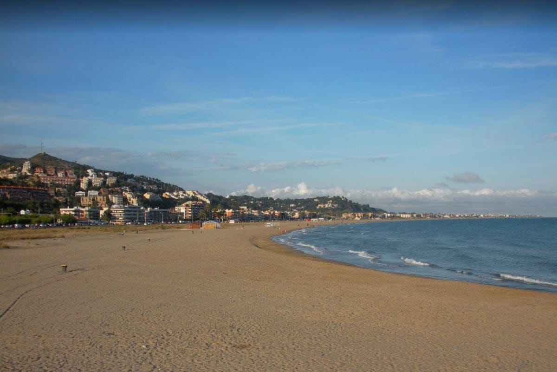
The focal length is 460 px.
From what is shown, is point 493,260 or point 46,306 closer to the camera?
point 46,306

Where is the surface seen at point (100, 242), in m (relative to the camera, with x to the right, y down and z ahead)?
(-15.01, 4.72, 38.69)

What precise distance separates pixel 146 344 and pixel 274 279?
8.44m

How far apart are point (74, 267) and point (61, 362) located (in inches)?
498

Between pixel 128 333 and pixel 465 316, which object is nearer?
pixel 128 333

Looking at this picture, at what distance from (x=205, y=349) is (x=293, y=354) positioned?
141cm

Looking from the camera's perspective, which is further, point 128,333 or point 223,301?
point 223,301

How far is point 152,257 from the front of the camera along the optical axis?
940 inches

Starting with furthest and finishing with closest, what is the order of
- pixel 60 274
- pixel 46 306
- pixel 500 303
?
1. pixel 60 274
2. pixel 500 303
3. pixel 46 306

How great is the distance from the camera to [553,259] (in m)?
27.3

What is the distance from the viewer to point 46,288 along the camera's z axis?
12648 millimetres

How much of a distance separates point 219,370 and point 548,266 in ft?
73.9

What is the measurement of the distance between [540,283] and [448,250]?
55.1 feet

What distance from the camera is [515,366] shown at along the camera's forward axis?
271 inches

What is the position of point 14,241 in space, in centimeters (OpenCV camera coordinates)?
(-2184, 456, 3800)

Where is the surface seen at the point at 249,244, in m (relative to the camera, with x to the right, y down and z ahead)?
(-2.45, 4.87, 38.28)

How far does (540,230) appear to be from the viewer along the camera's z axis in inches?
3088

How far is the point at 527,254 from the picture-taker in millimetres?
30359

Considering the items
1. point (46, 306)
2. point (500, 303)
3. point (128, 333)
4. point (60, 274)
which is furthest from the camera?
point (60, 274)

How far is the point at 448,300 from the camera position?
12539mm

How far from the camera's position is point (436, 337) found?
8461mm

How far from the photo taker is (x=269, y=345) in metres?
7.62

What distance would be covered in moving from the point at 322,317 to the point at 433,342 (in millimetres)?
2496
